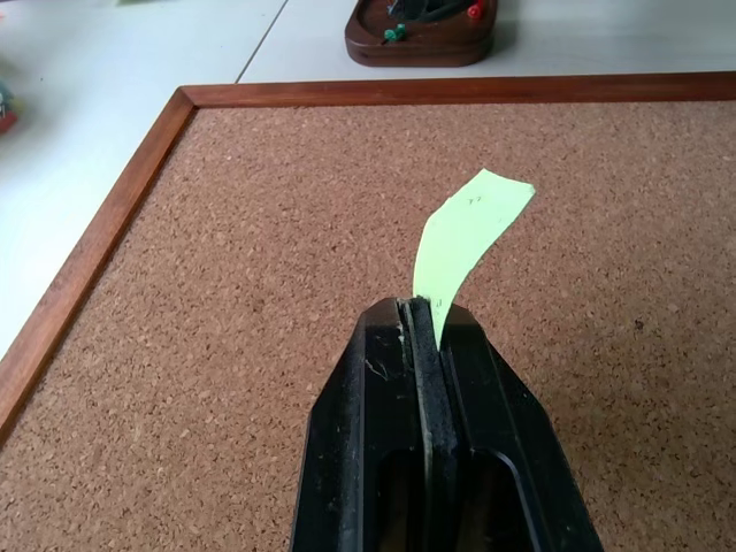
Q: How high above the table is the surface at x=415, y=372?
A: 6.7 centimetres
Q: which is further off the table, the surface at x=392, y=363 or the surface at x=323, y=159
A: the surface at x=392, y=363
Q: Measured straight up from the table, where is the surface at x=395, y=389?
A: 7.0 centimetres
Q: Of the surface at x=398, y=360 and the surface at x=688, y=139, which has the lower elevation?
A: the surface at x=688, y=139
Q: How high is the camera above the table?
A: 13.1 centimetres
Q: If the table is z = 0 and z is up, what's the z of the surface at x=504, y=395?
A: 6.7 centimetres
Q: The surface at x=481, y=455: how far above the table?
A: 7.1 centimetres
